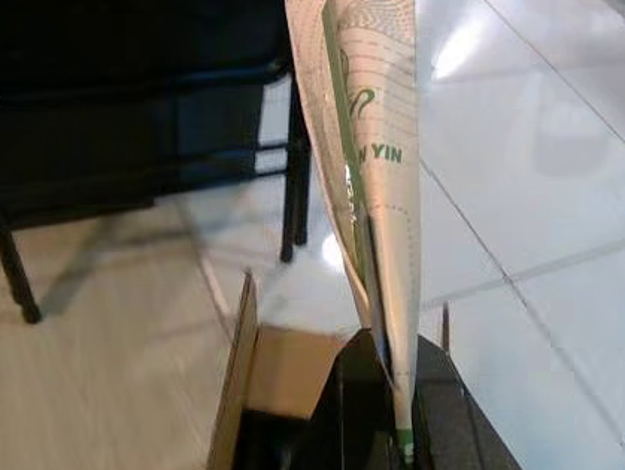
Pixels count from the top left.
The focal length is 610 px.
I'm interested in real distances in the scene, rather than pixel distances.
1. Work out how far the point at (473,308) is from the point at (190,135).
The distance from the point at (473,308) to the point at (190,135) is 48.1 centimeters.
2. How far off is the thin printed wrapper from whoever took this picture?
In camera coordinates, the thin printed wrapper has a depth of 8.6 centimeters.
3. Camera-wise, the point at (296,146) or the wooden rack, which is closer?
I can't spot any wooden rack.
